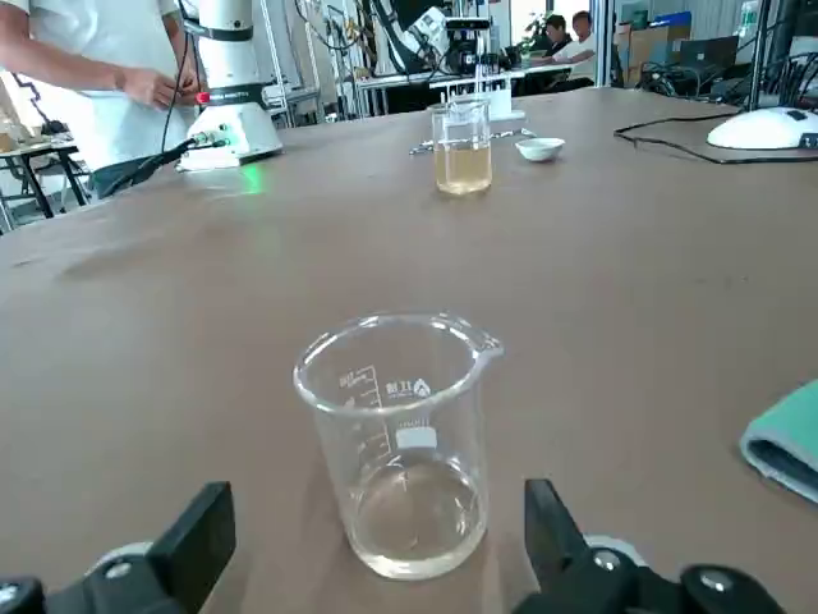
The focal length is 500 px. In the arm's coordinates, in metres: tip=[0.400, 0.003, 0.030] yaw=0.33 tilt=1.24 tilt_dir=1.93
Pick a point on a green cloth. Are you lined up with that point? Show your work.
Green cloth: pixel (780, 441)
Spot straight below the gripper: (383, 482)
Gap right in the image: about 0.141 m
Gap up in the image: about 0.023 m
Image right, in the arm's axes = (cos(yaw), sin(yaw)) = (cos(0.33), sin(0.33)) = (0.946, 0.324)
Image up, in the arm's axes = (-sin(yaw), cos(yaw)) = (-0.324, 0.946)
Move = gap right * image right + gap up * image up = 0.141 * (0.946, 0.324) + 0.023 * (-0.324, 0.946) = (0.126, 0.067) m
Target = tip + move = (0.400, 0.003) + (0.126, 0.067) = (0.526, 0.070) m
Distance to move = sqrt(0.126^2 + 0.067^2) = 0.143 m
Lined up (within 0.02 m)? 0.143 >= 0.02, so no
